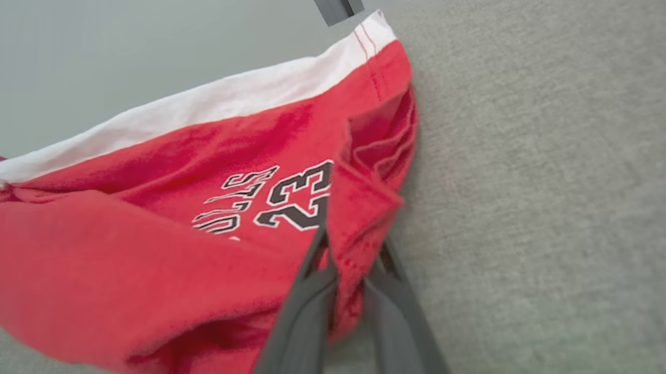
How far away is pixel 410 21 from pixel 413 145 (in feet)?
0.380

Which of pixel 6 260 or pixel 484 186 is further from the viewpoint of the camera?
pixel 6 260

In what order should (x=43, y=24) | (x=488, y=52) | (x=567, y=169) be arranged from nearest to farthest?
1. (x=567, y=169)
2. (x=488, y=52)
3. (x=43, y=24)

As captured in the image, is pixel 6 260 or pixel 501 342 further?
pixel 6 260

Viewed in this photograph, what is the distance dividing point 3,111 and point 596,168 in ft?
3.070

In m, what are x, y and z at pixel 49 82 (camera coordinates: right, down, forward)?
(-0.502, -0.185, 0.651)

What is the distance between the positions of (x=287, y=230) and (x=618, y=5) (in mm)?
161

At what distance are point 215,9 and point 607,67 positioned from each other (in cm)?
56.4

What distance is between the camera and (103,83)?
649mm

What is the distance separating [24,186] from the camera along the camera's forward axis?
19.3 centimetres

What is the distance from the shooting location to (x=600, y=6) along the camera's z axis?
0.465 feet

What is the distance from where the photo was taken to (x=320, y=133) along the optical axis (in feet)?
0.528

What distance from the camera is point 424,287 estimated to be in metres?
0.102

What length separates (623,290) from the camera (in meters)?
0.078

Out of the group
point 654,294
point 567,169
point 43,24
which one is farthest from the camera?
point 43,24

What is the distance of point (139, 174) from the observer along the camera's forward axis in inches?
7.11

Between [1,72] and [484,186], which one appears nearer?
[484,186]

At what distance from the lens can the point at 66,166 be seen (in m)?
0.189

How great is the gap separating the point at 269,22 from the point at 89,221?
503 millimetres

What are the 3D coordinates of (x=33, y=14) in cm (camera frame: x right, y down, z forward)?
(-46.2, -26.6, 56.5)

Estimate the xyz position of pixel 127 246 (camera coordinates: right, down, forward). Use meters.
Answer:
(-0.074, 0.022, 0.131)

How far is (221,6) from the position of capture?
55.4cm
